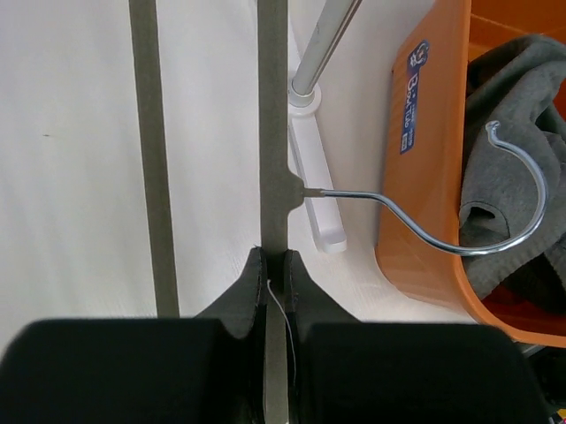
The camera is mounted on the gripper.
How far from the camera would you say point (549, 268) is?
around 0.364 meters
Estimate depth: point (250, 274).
around 0.115 meters
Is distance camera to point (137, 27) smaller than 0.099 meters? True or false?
false
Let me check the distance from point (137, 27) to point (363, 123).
around 0.339 meters
